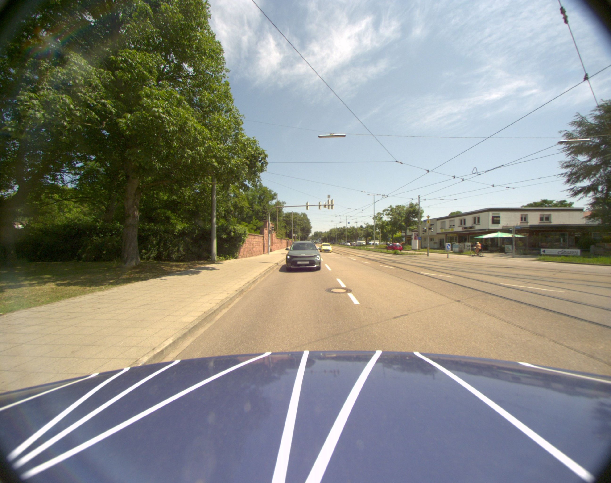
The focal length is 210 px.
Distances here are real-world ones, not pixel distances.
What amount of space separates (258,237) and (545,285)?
62.9 ft

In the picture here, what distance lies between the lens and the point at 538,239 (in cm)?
2719

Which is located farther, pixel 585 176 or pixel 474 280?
pixel 585 176

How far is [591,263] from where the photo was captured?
1732 centimetres

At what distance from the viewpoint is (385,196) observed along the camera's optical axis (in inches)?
702

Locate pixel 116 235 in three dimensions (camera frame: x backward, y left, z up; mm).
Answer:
(-14871, 13180, 568)

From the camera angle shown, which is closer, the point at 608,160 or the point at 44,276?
the point at 44,276

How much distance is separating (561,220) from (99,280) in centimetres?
5385

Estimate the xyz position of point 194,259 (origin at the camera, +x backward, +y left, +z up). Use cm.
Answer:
(-1384, 725, -102)

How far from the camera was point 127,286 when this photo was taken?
274 inches

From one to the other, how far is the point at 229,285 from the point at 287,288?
206 cm

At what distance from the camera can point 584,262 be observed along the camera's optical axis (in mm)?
17774

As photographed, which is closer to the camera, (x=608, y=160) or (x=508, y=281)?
(x=508, y=281)

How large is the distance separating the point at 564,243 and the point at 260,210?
62.4 meters

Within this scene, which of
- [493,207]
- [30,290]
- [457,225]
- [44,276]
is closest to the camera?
[30,290]

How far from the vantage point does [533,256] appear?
23289 millimetres

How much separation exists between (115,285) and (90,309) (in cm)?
291

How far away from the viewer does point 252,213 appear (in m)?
64.4

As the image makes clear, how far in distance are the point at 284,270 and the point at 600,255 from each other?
31.0 m

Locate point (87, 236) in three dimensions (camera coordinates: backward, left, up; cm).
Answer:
(-1517, 1548, 51)

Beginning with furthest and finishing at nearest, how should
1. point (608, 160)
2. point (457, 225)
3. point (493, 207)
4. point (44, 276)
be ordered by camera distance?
point (457, 225) → point (493, 207) → point (608, 160) → point (44, 276)

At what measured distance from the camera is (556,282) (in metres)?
8.69

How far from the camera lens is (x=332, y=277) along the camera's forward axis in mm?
9433
